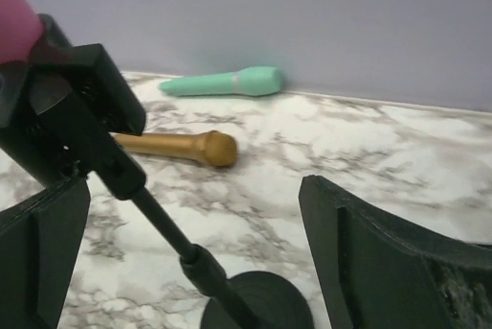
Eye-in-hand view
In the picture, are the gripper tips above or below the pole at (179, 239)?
The gripper tips appear above the pole at (179, 239) in the picture.
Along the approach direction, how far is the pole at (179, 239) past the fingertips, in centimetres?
Looks like 2.3 centimetres.
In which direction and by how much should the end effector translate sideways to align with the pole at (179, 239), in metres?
Approximately 0.013 metres left.
